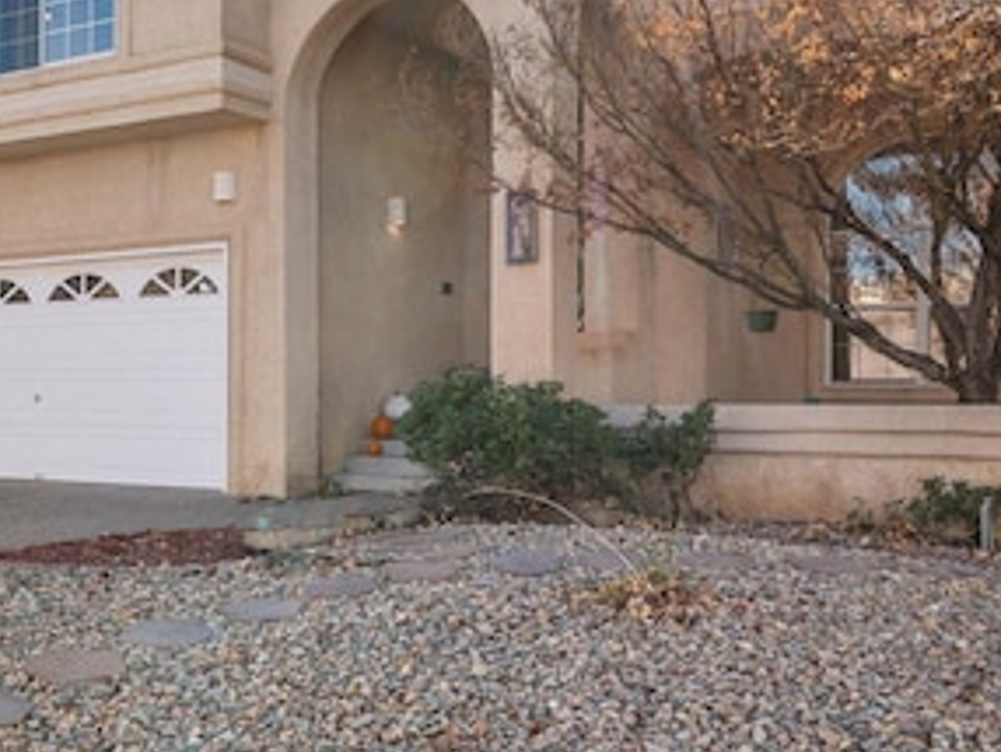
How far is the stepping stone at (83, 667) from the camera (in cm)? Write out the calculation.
Opposite edges: (29, 667), (126, 667)
Actual size ≈ 35.9 cm
Apparent size = 126 − 29 = 97 px
Focal length ≈ 1260 px
Distance from the camera = focal length × actual size ÷ apparent size = 1260 × 35.9 ÷ 97 = 466.3 cm
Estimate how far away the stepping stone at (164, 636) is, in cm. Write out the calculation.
Opposite edges: (124, 634), (215, 634)
Actual size ≈ 36.6 cm
Apparent size = 215 − 124 = 91 px
Distance from the camera = focal length × actual size ÷ apparent size = 1260 × 36.6 ÷ 91 = 506.8 cm
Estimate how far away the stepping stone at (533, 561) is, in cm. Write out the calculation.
Opposite edges: (492, 561), (565, 561)
Actual size ≈ 33.6 cm
Apparent size = 565 − 492 = 73 px
Distance from the camera = focal length × actual size ÷ apparent size = 1260 × 33.6 ÷ 73 = 579.9 cm
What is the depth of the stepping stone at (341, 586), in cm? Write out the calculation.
Opposite edges: (305, 589), (378, 583)
Actual size ≈ 32.9 cm
Apparent size = √((378 − 305)² + (589 − 583)²) = 73 px
Distance from the camera = focal length × actual size ÷ apparent size = 1260 × 32.9 ÷ 73 = 567.9 cm
